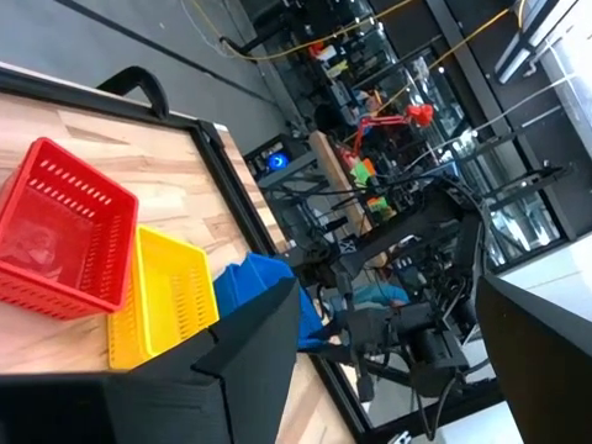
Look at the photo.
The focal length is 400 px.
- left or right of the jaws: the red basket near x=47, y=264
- left
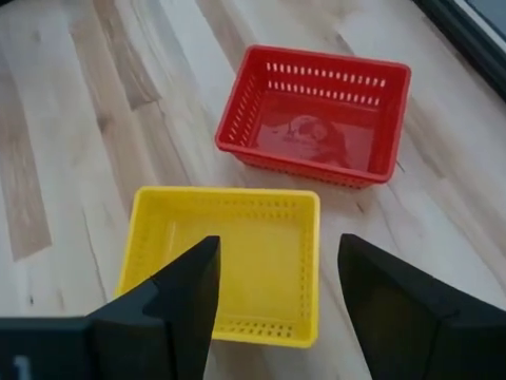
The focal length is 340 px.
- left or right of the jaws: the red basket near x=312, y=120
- right
